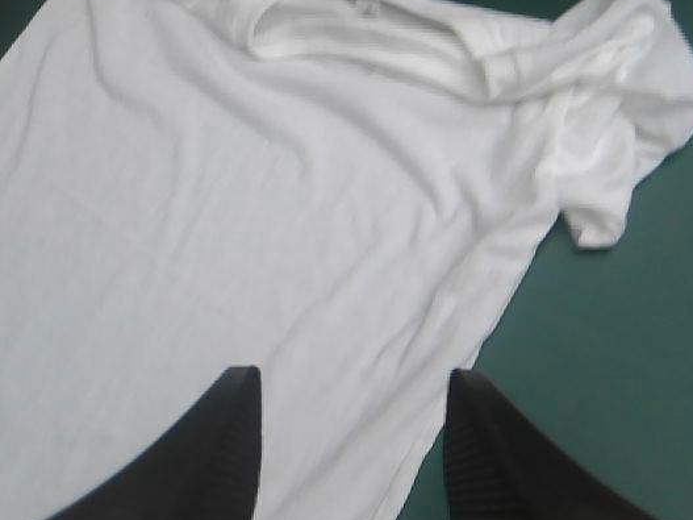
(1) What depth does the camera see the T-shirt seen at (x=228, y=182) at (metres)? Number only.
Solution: 0.440
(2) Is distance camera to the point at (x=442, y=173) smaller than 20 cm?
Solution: no
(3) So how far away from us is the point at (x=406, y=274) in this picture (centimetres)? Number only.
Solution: 38.9
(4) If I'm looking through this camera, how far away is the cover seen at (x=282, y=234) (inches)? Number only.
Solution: 16.5
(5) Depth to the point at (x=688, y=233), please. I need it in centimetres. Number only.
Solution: 37.5
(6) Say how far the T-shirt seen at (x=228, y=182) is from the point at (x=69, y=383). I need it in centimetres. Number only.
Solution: 16.3
